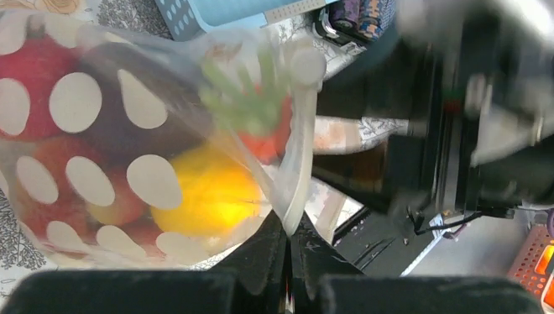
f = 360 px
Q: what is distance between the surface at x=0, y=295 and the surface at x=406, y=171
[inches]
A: 13.2 inches.
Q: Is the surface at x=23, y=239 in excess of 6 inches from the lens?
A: Yes.
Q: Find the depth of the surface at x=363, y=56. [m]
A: 0.173 metres.
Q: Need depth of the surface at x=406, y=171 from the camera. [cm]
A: 12.0 centimetres.
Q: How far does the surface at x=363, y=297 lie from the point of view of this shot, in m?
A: 0.032 metres.
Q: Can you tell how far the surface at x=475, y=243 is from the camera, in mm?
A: 658 millimetres.
